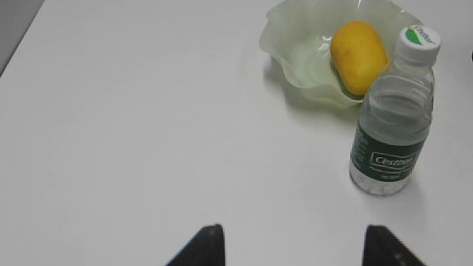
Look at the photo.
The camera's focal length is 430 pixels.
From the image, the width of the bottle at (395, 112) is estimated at 0.057 m.
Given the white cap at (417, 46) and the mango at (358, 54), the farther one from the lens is the mango.
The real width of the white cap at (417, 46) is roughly 0.030 m.
